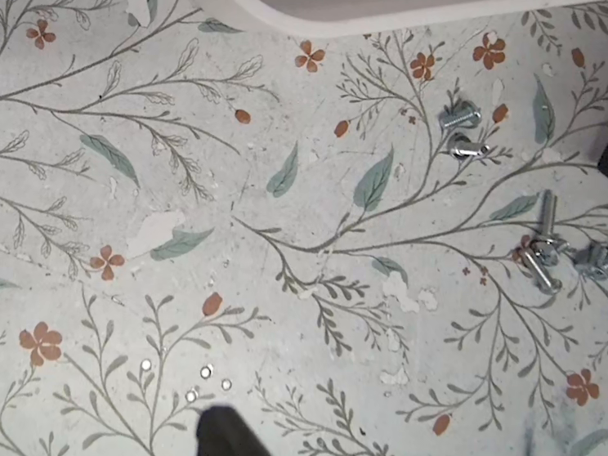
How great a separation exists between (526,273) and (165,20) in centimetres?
21.8

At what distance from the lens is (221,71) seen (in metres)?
0.257

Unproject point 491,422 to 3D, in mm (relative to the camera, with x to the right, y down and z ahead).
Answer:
(83, 87, 351)

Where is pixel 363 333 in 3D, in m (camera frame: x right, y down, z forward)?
(0.023, 0.046, 0.311)

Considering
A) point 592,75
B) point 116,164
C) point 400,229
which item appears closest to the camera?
point 116,164

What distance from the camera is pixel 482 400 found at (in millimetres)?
347

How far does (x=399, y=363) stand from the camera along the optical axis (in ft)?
1.059

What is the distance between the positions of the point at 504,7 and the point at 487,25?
84 millimetres

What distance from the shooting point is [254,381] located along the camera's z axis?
0.290 meters

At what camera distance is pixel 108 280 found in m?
0.250

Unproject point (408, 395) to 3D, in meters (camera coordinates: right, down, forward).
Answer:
(0.044, 0.074, 0.328)

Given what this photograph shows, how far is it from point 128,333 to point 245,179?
0.088 m

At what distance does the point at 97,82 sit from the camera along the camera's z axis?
0.761ft

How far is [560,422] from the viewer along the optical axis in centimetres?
36.8

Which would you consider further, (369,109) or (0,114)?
(369,109)

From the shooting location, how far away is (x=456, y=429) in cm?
34.3

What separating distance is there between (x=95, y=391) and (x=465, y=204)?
0.657ft

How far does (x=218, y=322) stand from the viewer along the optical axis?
277 mm

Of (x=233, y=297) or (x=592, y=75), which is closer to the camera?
(x=233, y=297)

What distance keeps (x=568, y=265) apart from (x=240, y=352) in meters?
0.174

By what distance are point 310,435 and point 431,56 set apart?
18.2 cm

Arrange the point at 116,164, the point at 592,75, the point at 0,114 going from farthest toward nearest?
the point at 592,75 → the point at 116,164 → the point at 0,114

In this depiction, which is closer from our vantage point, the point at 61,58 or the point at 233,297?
the point at 61,58
